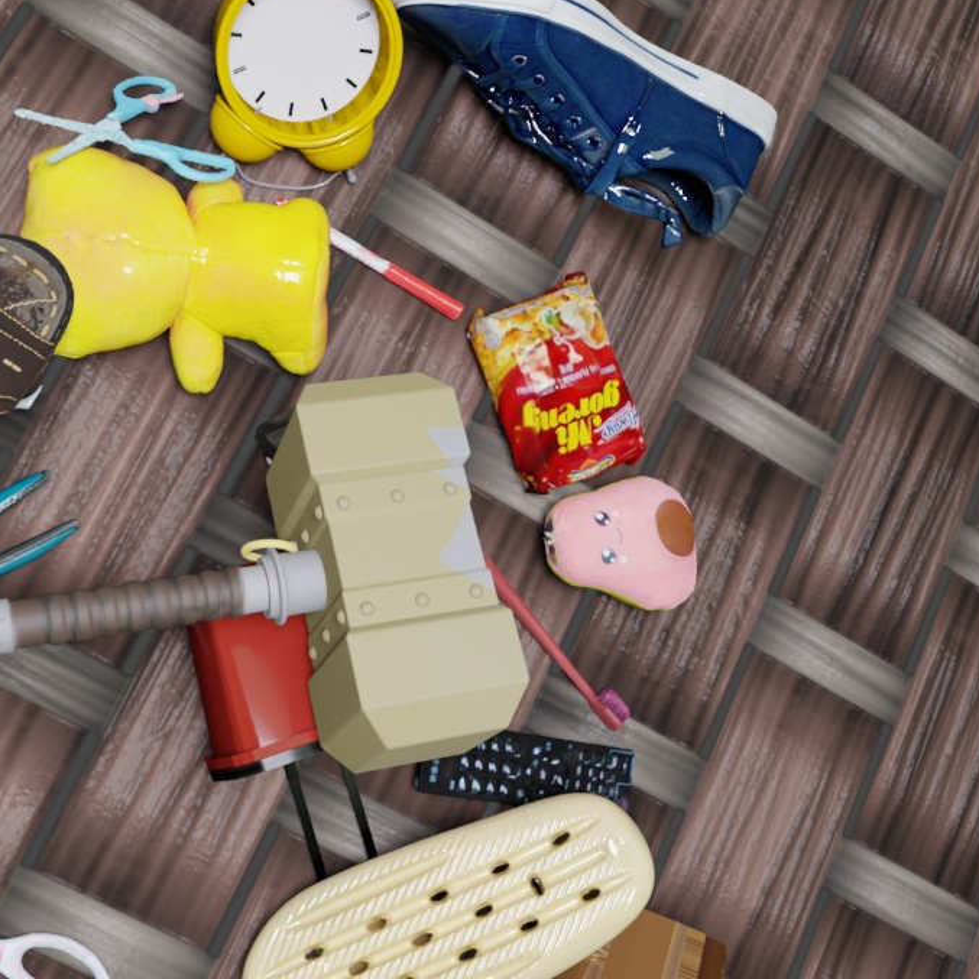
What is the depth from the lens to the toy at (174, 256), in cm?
79.0
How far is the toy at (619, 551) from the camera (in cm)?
87.1
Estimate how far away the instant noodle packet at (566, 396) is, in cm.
87.9
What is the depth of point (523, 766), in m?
0.84
